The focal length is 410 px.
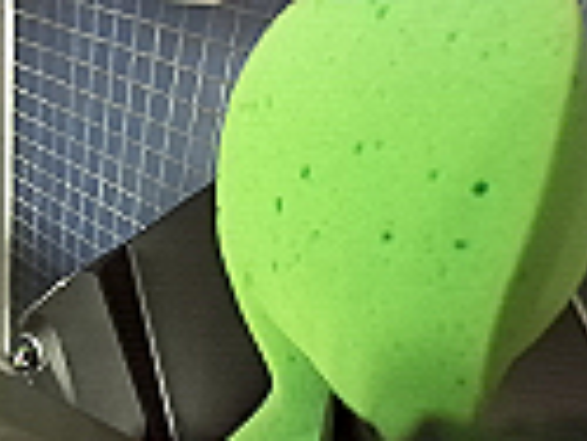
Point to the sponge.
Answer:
(415, 204)

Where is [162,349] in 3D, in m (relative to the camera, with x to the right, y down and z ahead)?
(-0.145, 0.143, 0.455)

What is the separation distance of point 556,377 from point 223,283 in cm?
27.8

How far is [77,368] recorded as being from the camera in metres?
0.50

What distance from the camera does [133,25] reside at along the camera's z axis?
0.71 meters

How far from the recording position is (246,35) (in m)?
0.60

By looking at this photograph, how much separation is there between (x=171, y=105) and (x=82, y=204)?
0.34 metres

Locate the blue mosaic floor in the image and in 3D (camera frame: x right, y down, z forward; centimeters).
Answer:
[124,124], at (-31.6, -18.0, 77.6)

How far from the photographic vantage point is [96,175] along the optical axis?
846mm

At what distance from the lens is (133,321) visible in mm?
467

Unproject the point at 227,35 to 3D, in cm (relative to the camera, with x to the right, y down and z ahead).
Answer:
(-9.8, -27.9, 62.0)

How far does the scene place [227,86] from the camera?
64.3 centimetres

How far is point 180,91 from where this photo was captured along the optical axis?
69.1cm

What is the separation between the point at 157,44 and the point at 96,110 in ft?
0.69

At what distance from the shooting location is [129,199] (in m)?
0.81

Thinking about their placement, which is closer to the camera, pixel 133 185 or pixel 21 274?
pixel 133 185

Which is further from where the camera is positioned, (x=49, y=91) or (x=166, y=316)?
(x=49, y=91)

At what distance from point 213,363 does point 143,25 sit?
57.9 centimetres

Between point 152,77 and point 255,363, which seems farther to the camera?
point 152,77
